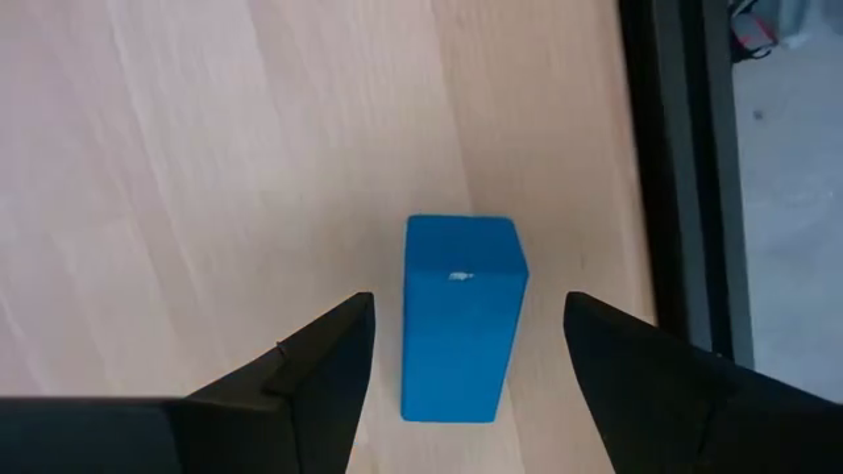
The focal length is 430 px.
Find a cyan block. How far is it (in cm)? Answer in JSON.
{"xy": [466, 274], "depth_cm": 11.1}
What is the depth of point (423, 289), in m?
0.11
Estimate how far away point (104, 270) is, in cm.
13.3
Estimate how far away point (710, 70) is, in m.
0.13
